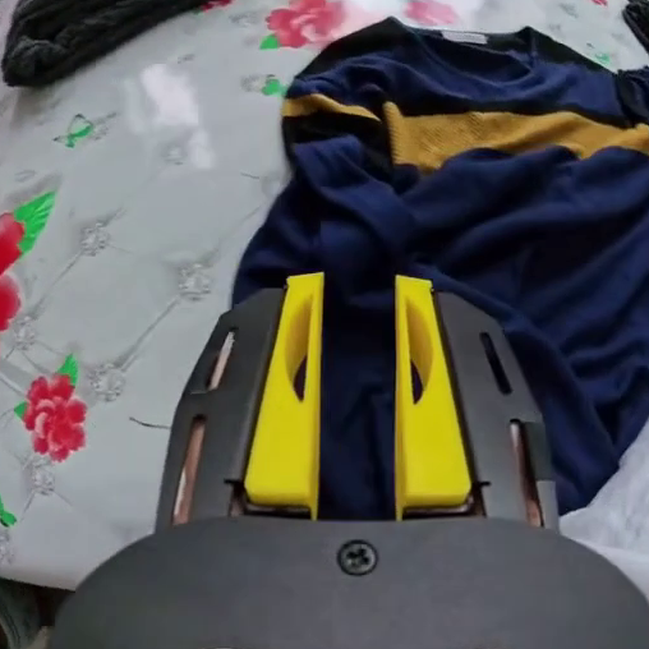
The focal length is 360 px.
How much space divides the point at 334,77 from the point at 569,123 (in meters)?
0.288

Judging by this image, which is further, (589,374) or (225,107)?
(225,107)

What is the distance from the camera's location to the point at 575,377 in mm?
268

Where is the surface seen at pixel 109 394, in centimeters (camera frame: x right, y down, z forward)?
(-19.3, 6.6, 29.1)

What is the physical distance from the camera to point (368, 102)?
12.87 inches

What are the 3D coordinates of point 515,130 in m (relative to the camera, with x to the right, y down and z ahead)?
(0.208, -0.210, 0.319)

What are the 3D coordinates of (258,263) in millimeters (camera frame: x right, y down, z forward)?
(-56, -50, 297)

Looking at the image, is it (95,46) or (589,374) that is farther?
(95,46)

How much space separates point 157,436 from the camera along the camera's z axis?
0.928 ft

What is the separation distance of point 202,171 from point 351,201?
168 millimetres

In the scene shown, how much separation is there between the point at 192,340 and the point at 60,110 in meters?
0.376

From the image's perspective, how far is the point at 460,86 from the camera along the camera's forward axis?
1.112ft

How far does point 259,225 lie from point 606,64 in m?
0.619

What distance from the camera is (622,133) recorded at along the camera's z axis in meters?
0.320

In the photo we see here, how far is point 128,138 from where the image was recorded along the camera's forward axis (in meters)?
0.338

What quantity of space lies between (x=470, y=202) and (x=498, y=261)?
0.060m

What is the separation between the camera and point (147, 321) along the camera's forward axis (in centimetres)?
30.3

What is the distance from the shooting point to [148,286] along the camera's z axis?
309mm

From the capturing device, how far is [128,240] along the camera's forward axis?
316 millimetres

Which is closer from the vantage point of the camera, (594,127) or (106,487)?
(106,487)

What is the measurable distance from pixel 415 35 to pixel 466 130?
15.6 cm
